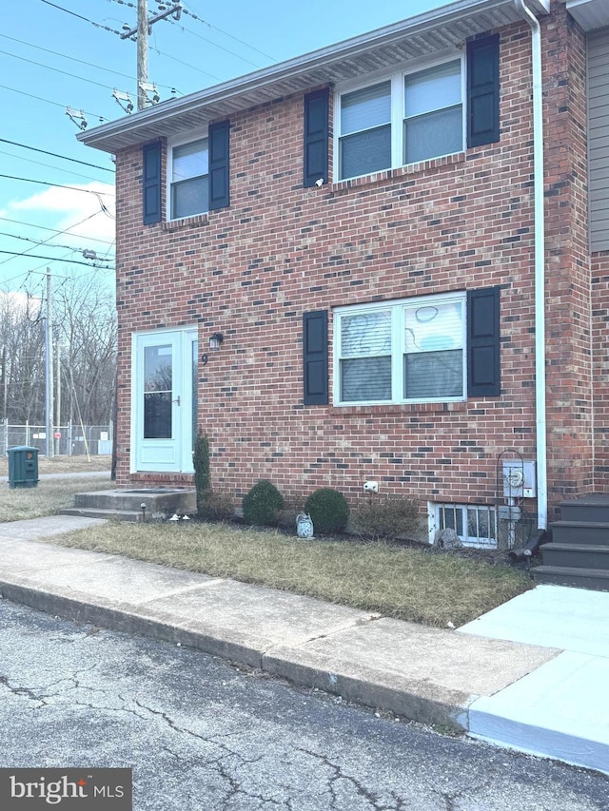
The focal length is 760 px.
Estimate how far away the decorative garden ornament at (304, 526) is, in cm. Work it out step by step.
Edge pixels: (304, 512), (305, 539)
Actual span: about 31.1 cm
Apparent span = sqrt((305 - 304)^2 + (539 - 512)^2) = 27 px
Distance = focal length * actual span / apparent span = 760 * 31.1 / 27 = 875.4 cm
